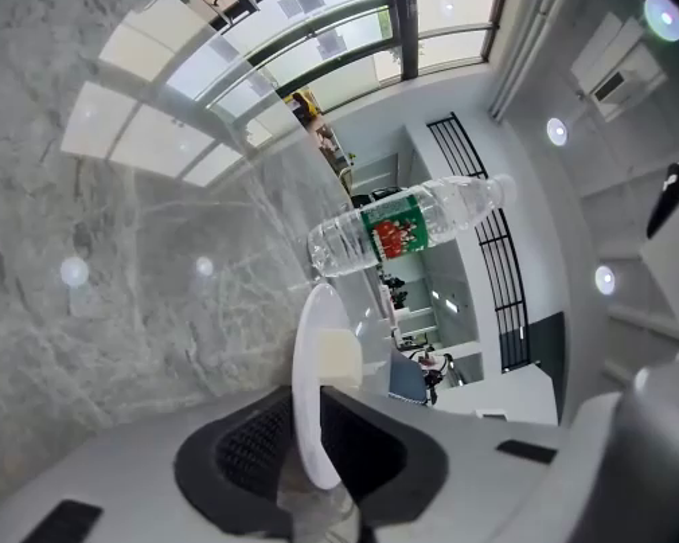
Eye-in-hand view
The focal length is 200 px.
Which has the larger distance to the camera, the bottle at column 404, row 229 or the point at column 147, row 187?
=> The bottle at column 404, row 229.
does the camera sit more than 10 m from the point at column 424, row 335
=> No.
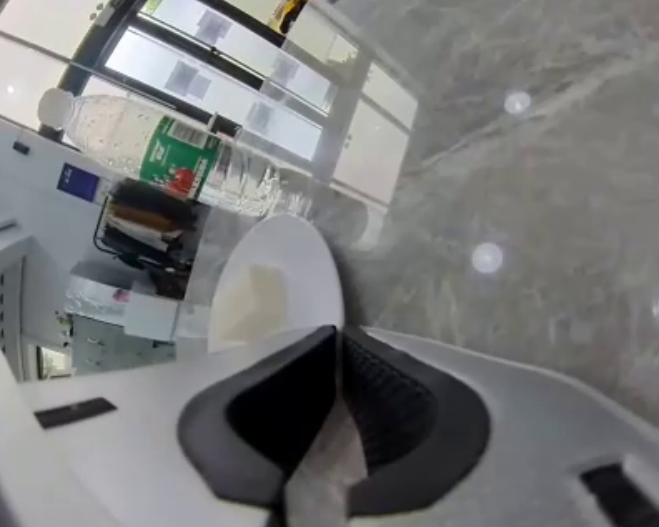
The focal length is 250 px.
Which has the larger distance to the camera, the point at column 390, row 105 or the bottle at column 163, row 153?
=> The bottle at column 163, row 153.
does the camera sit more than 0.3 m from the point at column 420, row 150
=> No.
